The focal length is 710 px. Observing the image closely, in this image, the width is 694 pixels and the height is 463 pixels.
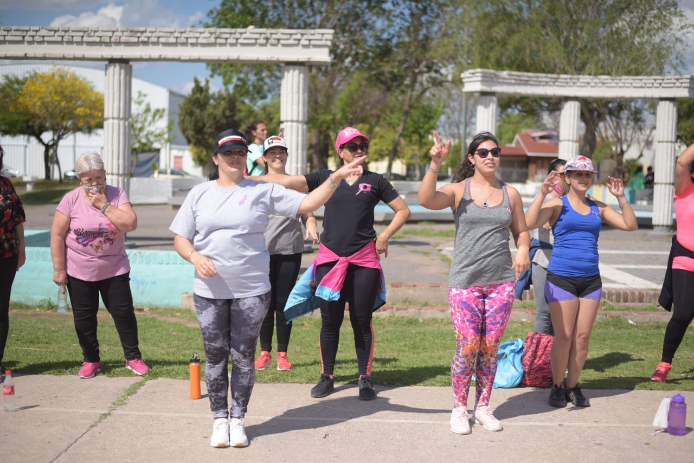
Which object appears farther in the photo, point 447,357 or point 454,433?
point 447,357

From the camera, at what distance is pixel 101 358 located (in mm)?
6633

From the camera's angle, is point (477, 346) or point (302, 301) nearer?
point (477, 346)

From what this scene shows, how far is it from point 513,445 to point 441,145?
200cm

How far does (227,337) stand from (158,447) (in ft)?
2.59

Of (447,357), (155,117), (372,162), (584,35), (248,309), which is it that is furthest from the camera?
(372,162)

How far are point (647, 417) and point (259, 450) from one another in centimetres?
284

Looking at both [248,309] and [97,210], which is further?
[97,210]

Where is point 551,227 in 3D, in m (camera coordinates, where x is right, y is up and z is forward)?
(1.63, 0.03, 5.64)

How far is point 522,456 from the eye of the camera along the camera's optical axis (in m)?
4.39

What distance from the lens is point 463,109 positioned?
175 feet

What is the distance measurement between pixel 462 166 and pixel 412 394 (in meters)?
1.89

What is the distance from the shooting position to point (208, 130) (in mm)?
52312

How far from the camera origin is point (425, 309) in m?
9.00

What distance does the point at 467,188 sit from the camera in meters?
4.98

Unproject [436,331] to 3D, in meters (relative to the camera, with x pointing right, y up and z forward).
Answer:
(1.05, -1.17, 8.24)

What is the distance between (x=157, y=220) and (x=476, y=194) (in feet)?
61.5

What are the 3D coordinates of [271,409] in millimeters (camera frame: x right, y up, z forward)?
(-564, -1324, 5273)

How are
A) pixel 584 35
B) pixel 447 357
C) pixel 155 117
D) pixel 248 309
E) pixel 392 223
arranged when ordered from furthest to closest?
pixel 155 117 > pixel 584 35 > pixel 447 357 > pixel 392 223 > pixel 248 309

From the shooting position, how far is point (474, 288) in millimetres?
4836

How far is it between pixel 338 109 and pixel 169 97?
3319 centimetres

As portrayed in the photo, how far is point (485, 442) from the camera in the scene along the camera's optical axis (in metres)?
4.66

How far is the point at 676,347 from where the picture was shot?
6.07 meters
